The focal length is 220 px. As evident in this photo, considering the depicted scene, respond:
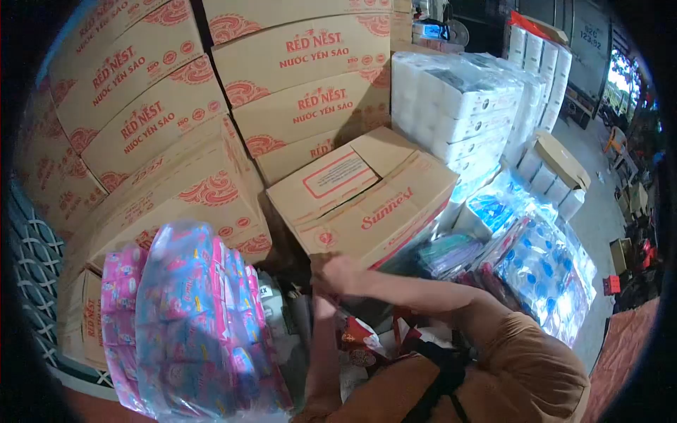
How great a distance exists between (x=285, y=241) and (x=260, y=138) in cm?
39.8

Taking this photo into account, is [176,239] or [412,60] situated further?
[412,60]

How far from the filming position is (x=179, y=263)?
0.951 ft

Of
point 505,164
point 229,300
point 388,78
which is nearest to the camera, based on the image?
point 229,300

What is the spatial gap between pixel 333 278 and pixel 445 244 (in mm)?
575

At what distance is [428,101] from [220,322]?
0.75 meters

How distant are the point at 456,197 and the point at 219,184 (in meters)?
0.83

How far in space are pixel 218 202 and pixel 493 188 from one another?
100.5cm

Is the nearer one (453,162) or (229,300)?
(229,300)

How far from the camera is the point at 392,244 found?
52.2 centimetres

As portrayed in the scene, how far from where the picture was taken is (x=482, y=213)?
28.56 inches

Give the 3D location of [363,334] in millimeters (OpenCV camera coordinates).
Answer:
(61, 339, 518)

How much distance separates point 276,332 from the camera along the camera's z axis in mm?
481

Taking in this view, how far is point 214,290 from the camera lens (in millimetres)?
322

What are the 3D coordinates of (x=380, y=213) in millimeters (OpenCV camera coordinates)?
(100, 9, 556)

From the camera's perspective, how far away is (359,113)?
0.77 meters

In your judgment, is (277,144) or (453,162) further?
(277,144)

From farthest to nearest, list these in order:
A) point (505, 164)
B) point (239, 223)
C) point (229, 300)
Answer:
1. point (505, 164)
2. point (239, 223)
3. point (229, 300)

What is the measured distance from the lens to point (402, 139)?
0.70 m

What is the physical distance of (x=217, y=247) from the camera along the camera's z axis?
414 mm

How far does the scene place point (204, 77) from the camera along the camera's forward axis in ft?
1.45

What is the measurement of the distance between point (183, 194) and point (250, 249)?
0.25m

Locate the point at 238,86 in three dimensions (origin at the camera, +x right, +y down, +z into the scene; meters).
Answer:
(-0.311, -0.374, 0.522)
